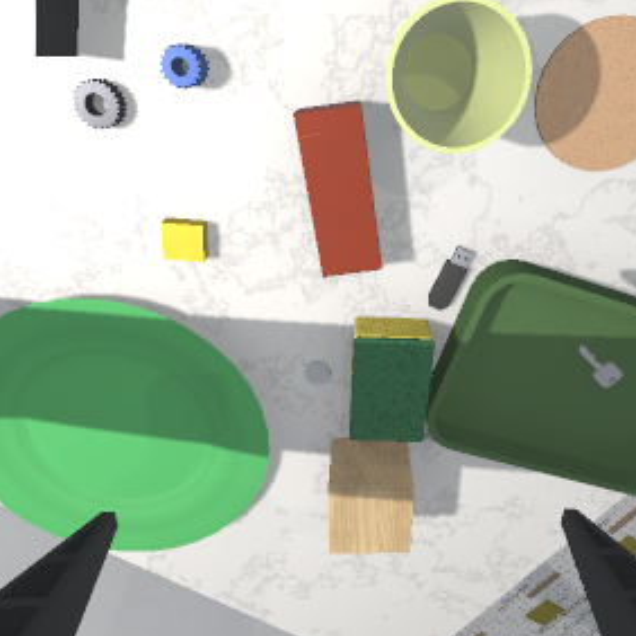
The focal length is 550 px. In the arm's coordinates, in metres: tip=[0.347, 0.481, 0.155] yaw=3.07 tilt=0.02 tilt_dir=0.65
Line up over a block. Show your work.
Block: at (339, 188)
Spot straight below the gripper: (351, 215)
Gap right in the picture ≈ -0.008 m
Gap up in the picture ≈ 0.016 m
Picture right, in the arm's axes = (cos(yaw), sin(yaw)) = (cos(3.07), sin(3.07)) = (-0.997, 0.072)
Picture up, in the arm's axes = (-sin(yaw), cos(yaw)) = (-0.072, -0.997)
Move = gap right × picture right + gap up × picture up = -0.008 × (-0.997, 0.072) + 0.016 × (-0.072, -0.997) = (0.007, -0.017) m
New position = tip + move = (0.347, 0.481) + (0.007, -0.017) = (0.354, 0.464) m
Distance to move = √(0.007² + (-0.017)²) = 0.018 m
Lined up before moving (within 0.02 m)? 0.018 < 0.02, so yes
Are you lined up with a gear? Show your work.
Gear: at (179, 71)
Spot straight below the gripper: (351, 215)
Gap right in the picture ≈ -0.104 m
Gap up in the picture ≈ 0.078 m
Picture right, in the arm's axes = (cos(yaw), sin(yaw)) = (cos(3.07), sin(3.07)) = (-0.997, 0.072)
Picture up, in the arm's axes = (-sin(yaw), cos(yaw)) = (-0.072, -0.997)
Move = gap right × picture right + gap up × picture up = -0.104 × (-0.997, 0.072) + 0.078 × (-0.072, -0.997) = (0.098, -0.085) m
New position = tip + move = (0.347, 0.481) + (0.098, -0.085) = (0.445, 0.396) m
Distance to move = √(0.098² + (-0.085)²) = 0.130 m
Lined up (within 0.02 m)? 0.130 ≥ 0.02, so no
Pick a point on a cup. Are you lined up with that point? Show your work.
Cup: at (458, 73)
Spot straight below the gripper: (351, 215)
Gap right in the picture ≈ 0.063 m
Gap up in the picture ≈ 0.082 m
Picture right, in the arm's axes = (cos(yaw), sin(yaw)) = (cos(3.07), sin(3.07)) = (-0.997, 0.072)
Picture up, in the arm's axes = (-sin(yaw), cos(yaw)) = (-0.072, -0.997)
Move = gap right × picture right + gap up × picture up = 0.063 × (-0.997, 0.072) + 0.082 × (-0.072, -0.997) = (-0.069, -0.077) m
New position = tip + move = (0.347, 0.481) + (-0.069, -0.077) = (0.278, 0.404) m
Distance to move = √((-0.069)² + (-0.077)²) = 0.103 m
Lined up (within 0.02 m)? 0.103 ≥ 0.02, so no
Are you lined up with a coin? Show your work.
Coin: at (316, 373)
Spot straight below the gripper: (351, 215)
Gap right in the picture ≈ -0.026 m
Gap up in the picture ≈ -0.134 m
Picture right, in the arm's axes = (cos(yaw), sin(yaw)) = (cos(3.07), sin(3.07)) = (-0.997, 0.072)
Picture up, in the arm's axes = (-sin(yaw), cos(yaw)) = (-0.072, -0.997)
Move = gap right × picture right + gap up × picture up = -0.026 × (-0.997, 0.072) + (-0.134) × (-0.072, -0.997) = (0.036, 0.132) m
New position = tip + move = (0.347, 0.481) + (0.036, 0.132) = (0.383, 0.613) m
Distance to move = √(0.036² + 0.132²) = 0.137 m
Lined up (within 0.02 m)? 0.137 ≥ 0.02, so no
